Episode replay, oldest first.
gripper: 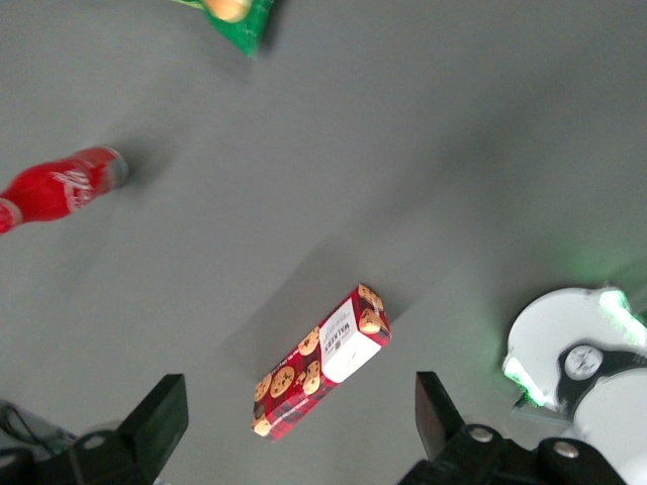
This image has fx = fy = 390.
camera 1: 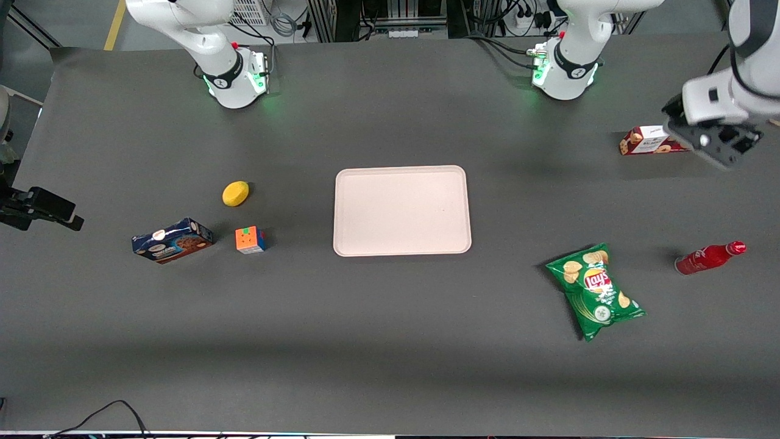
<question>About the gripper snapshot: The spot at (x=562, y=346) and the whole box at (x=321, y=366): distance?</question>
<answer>about 30.9 centimetres</answer>
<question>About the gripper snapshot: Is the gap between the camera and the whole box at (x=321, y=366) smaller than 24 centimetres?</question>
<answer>nope</answer>
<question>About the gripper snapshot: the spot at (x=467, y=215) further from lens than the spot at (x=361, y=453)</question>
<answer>nope</answer>
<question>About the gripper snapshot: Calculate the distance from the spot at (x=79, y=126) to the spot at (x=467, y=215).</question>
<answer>about 47.9 centimetres</answer>
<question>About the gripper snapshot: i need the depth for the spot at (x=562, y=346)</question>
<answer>about 49.8 centimetres</answer>
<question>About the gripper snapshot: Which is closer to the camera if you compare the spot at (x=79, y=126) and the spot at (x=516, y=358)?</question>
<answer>the spot at (x=79, y=126)</answer>
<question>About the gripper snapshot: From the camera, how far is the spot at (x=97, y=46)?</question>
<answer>about 41.4 centimetres</answer>
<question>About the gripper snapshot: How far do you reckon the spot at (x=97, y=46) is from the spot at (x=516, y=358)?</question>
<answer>about 64.5 centimetres</answer>
